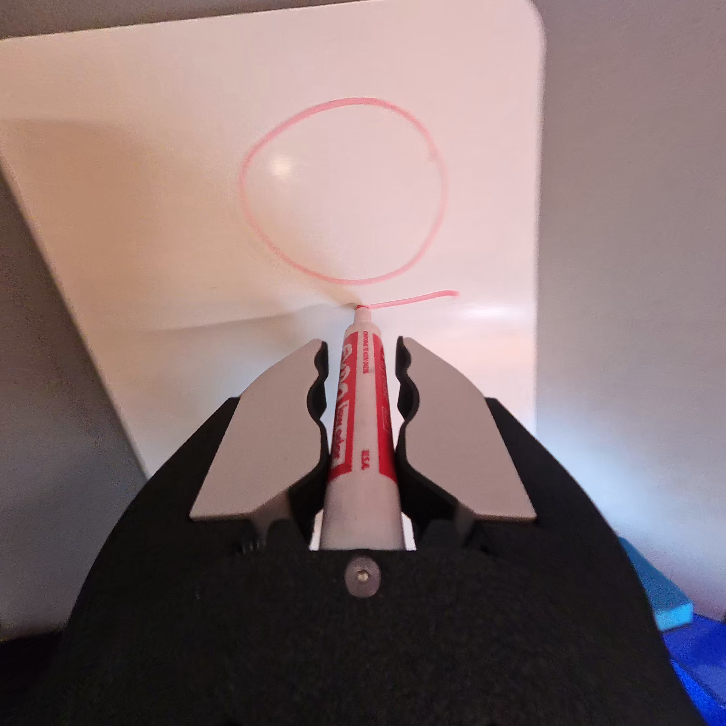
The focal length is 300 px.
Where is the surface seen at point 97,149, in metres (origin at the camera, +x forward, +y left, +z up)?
(0.126, 0.110, 0.089)

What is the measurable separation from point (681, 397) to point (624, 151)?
0.158 m

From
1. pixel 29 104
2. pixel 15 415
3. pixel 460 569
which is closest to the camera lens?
pixel 460 569

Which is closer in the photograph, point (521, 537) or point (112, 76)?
point (521, 537)

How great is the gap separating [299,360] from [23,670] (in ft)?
0.891

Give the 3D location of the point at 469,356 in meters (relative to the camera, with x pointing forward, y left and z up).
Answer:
(0.174, -0.061, 0.004)

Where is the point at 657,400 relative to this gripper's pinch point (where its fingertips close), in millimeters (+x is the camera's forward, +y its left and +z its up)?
(54, -192, -33)

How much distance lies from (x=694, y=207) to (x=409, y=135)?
0.160 metres

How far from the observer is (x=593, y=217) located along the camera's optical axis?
15.9cm

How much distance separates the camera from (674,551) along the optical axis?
0.245 metres

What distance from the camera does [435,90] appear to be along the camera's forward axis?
0.134m

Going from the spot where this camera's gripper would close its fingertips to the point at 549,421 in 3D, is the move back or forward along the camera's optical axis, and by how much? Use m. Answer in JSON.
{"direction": "forward", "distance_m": 0.050}

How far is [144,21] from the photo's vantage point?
0.117 meters

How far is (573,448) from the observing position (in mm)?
203

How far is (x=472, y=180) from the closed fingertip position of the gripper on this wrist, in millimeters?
95

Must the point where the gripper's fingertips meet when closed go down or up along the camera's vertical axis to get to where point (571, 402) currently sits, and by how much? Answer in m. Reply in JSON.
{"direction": "down", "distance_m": 0.033}

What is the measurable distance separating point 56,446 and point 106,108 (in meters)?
0.164

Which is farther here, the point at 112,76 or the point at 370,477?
the point at 112,76

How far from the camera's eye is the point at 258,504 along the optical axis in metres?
0.064

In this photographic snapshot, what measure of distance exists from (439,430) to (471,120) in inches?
5.64

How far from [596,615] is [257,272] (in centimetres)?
15.7

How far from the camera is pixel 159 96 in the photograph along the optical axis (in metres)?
0.123

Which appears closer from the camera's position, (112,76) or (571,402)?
(112,76)

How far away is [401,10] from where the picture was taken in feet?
0.406

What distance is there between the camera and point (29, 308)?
141 millimetres

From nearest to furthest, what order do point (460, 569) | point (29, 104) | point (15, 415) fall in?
1. point (460, 569)
2. point (29, 104)
3. point (15, 415)

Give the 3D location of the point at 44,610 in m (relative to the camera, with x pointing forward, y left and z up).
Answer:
(0.193, 0.202, -0.157)
